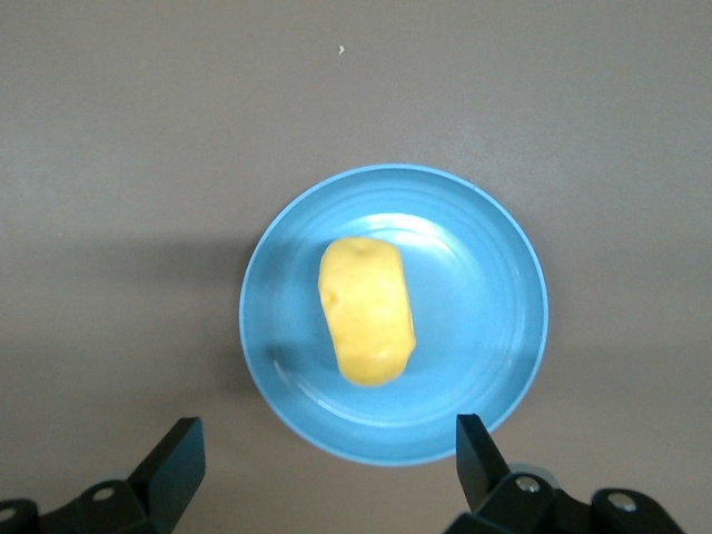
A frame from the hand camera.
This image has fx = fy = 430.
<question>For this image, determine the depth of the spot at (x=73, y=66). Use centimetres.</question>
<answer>approx. 28.6 centimetres</answer>
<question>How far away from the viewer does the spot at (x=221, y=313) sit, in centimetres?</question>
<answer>approx. 30.1 centimetres</answer>
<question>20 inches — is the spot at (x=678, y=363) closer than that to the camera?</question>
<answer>yes</answer>
